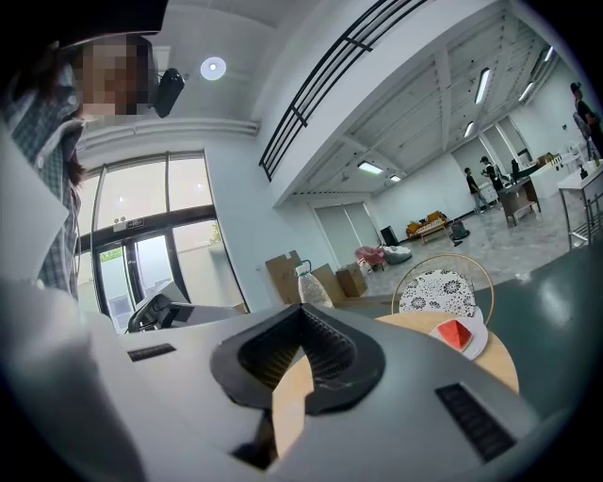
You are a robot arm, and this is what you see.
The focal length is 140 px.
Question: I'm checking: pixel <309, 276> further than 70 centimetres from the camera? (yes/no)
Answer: no

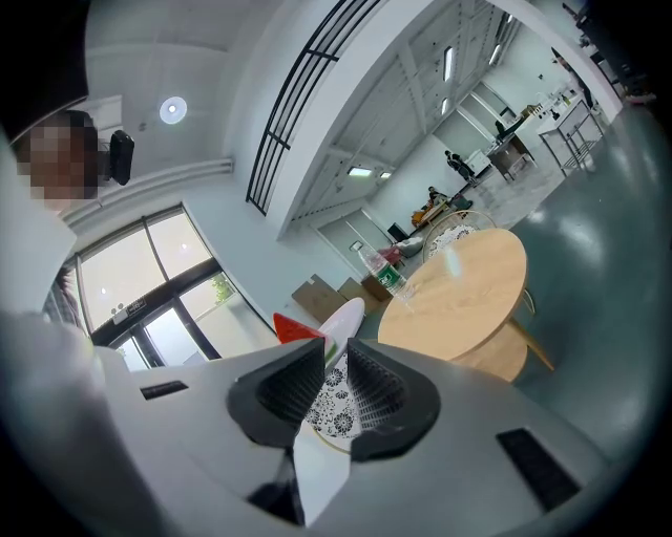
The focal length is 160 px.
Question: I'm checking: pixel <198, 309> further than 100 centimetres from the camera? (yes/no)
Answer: yes

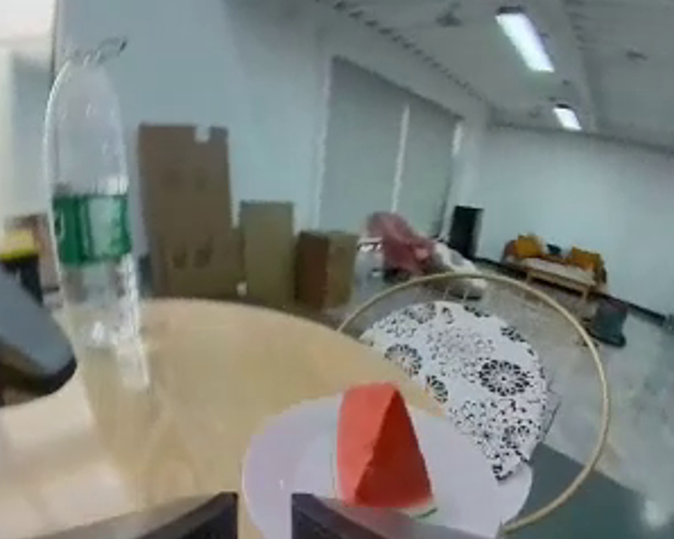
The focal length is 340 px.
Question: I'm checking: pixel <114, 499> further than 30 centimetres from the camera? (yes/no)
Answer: no

